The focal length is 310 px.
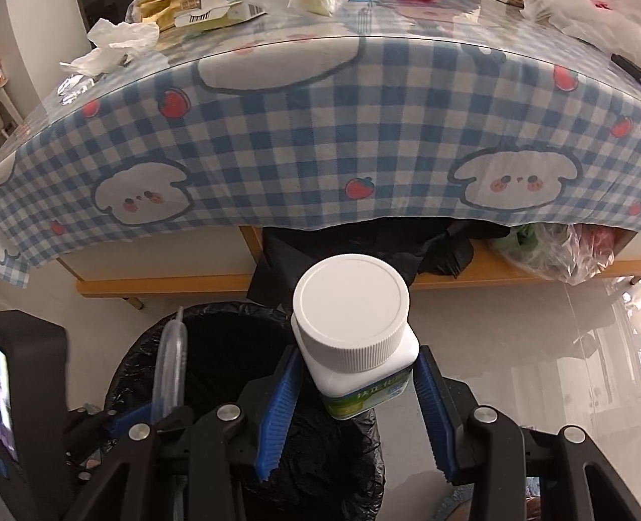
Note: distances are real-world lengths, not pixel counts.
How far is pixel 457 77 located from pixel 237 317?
0.27 metres

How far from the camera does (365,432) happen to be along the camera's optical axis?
0.21 meters

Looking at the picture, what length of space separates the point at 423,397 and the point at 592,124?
238 mm

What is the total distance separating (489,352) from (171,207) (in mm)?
534

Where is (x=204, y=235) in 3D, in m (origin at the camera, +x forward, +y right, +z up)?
(0.353, -0.139, 0.031)

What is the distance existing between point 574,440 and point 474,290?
0.55 meters

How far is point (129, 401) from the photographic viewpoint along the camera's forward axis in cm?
26.4

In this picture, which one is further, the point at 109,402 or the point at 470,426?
the point at 109,402

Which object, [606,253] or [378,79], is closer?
[378,79]

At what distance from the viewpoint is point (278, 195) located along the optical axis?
9.85 inches

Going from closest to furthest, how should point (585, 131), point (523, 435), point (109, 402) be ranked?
point (523, 435), point (585, 131), point (109, 402)

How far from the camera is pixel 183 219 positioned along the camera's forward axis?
281mm

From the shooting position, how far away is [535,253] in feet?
1.10

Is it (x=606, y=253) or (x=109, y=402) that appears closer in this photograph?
(x=109, y=402)

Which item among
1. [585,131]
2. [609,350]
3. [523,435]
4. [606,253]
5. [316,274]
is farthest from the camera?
[609,350]

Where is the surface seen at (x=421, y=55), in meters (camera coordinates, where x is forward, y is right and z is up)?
(0.146, 0.055, 0.122)

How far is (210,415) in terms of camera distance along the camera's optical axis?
0.07m

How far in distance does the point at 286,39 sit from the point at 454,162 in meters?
0.15

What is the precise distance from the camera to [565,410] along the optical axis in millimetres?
389

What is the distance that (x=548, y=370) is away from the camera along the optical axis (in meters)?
0.44

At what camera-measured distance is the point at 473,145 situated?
196mm

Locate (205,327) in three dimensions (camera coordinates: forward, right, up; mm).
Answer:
(301, -120, -67)

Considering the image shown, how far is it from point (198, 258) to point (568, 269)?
0.49 meters
